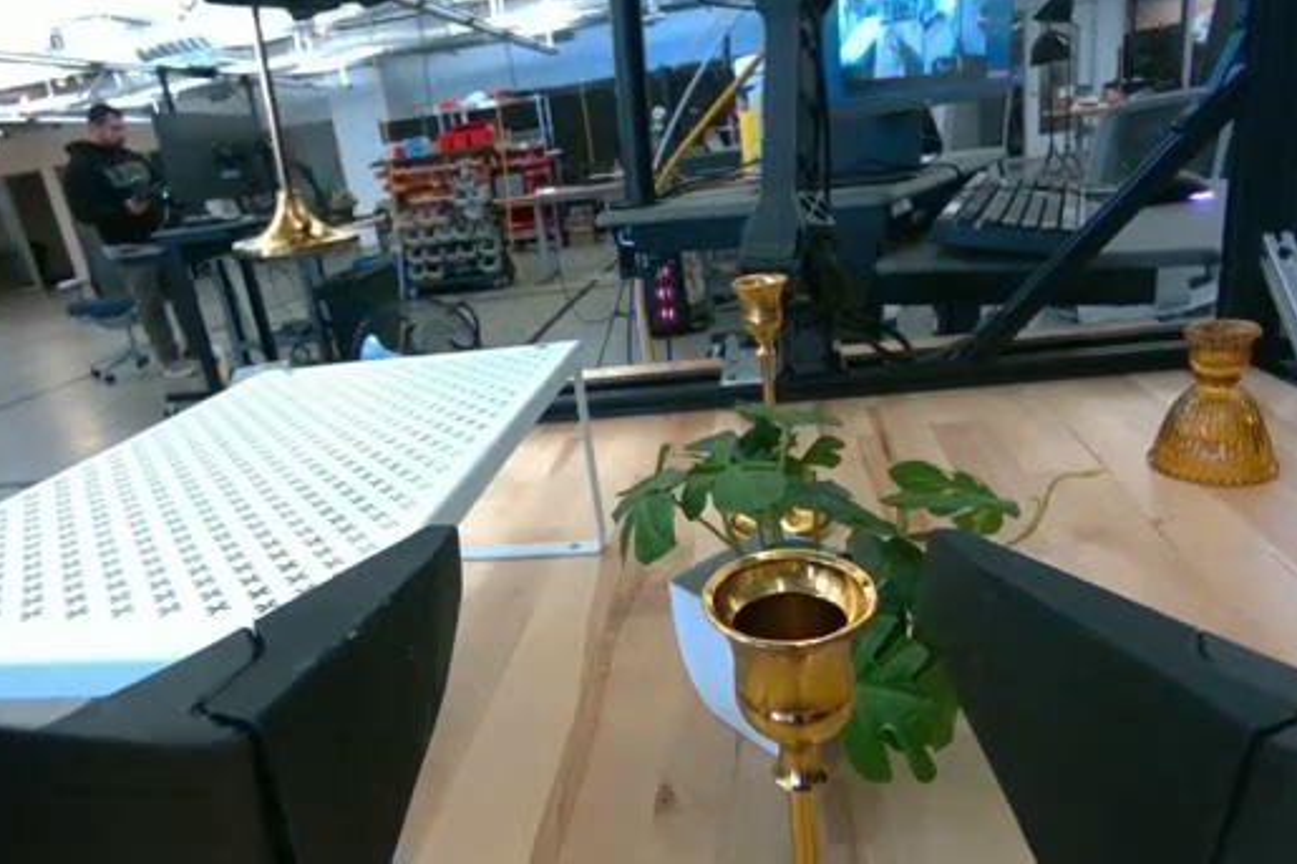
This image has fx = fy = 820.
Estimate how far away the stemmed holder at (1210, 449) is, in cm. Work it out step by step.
True size ≈ 10.6 cm
Opposite edges: (1213, 321), (1213, 484)
Size in the image = 484 - 321 = 163 px
Distance = focal length × true size / size in the image = 820 × 10.6 / 163 = 53.3 cm
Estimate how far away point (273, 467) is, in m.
0.363
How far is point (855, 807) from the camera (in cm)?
31.4
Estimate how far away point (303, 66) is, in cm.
407.0
